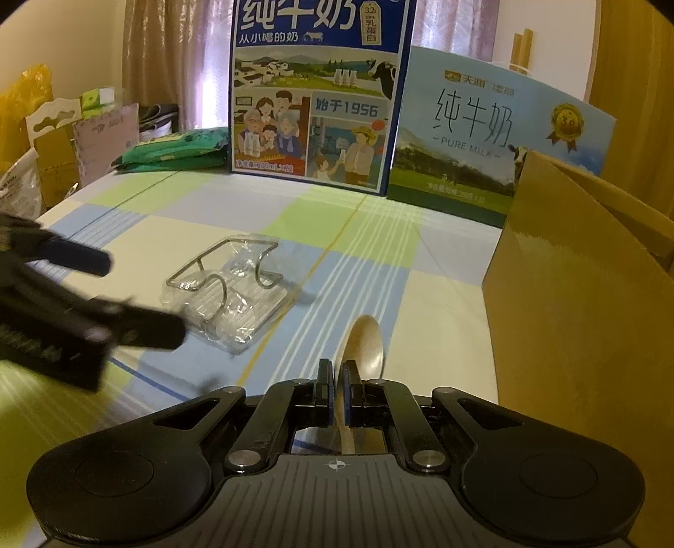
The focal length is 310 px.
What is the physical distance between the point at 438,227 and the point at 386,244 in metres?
0.082

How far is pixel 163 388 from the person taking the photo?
15.6 cm

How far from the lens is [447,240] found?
0.317 m

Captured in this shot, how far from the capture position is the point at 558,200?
133mm

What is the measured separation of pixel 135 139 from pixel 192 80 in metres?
0.396

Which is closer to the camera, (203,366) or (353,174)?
(203,366)

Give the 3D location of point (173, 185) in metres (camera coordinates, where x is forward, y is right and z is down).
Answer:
(0.372, -0.217, -0.143)

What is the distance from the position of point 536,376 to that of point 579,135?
0.319 metres

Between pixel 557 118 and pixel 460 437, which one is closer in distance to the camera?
pixel 460 437

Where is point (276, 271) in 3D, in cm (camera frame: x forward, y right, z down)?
(24.9, -4.5, -1.5)

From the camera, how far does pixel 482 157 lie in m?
0.316

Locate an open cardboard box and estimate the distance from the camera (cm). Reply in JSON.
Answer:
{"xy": [581, 295], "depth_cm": 10.3}

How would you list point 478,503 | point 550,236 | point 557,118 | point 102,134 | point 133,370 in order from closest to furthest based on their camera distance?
1. point 478,503
2. point 550,236
3. point 133,370
4. point 557,118
5. point 102,134

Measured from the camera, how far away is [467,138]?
0.309 m

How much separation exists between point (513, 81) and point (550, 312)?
0.910 feet

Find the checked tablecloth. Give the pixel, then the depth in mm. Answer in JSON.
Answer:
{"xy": [202, 236], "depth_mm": 281}

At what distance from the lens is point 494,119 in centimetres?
28.3

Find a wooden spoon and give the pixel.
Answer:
[365,346]

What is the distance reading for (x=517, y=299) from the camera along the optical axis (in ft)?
0.570

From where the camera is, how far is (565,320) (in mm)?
113
